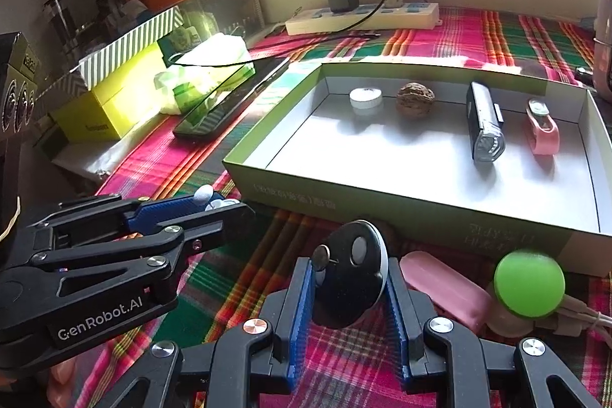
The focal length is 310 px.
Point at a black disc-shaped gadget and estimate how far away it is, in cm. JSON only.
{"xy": [350, 279], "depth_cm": 10.6}
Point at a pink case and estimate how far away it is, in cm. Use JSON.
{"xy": [443, 294], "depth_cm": 12.2}
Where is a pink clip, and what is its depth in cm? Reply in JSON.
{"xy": [543, 128], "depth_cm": 18.3}
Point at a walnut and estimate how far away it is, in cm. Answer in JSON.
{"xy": [415, 96], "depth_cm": 22.4}
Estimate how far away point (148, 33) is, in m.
0.35
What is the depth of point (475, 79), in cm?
22.4
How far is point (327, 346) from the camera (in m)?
0.14
